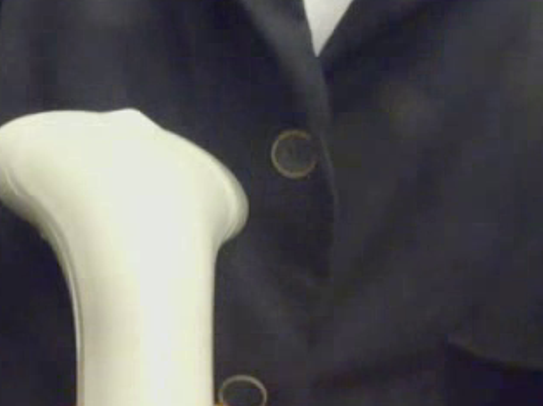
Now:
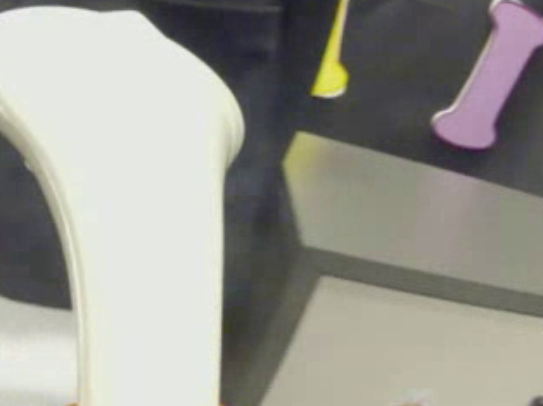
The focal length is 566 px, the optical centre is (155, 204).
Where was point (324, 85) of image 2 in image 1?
hidden
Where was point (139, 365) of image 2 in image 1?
moved
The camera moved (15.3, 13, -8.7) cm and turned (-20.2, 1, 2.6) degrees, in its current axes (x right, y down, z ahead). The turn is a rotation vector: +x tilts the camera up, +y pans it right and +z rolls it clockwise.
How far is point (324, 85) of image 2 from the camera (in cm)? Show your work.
Same point in image 1: hidden, so can't triangulate
Depth: about 80.9 cm
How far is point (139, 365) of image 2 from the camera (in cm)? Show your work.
Same point in image 1: it moved, so can't triangulate
Depth: about 11.5 cm
